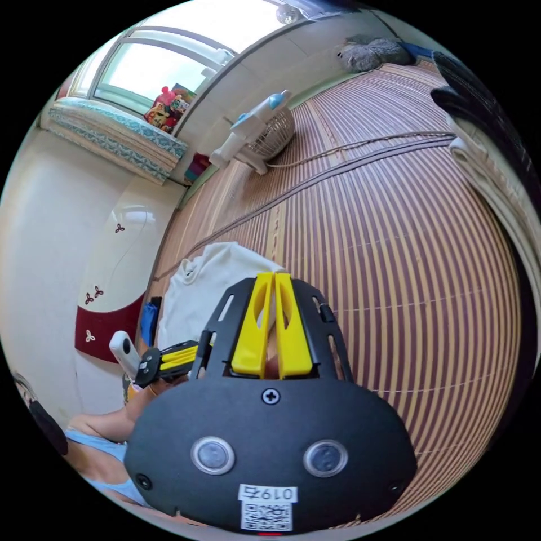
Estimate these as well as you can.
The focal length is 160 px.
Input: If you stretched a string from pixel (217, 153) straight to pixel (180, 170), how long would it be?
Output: approximately 1498 millimeters
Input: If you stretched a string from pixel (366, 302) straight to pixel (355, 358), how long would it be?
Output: approximately 64 millimeters
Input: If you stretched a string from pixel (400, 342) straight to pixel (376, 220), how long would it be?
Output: approximately 153 millimeters
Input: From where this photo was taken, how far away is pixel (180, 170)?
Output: approximately 1398 millimeters
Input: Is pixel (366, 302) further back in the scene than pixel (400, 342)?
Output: yes
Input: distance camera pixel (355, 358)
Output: approximately 147 millimeters
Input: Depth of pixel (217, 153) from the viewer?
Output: approximately 449 millimeters
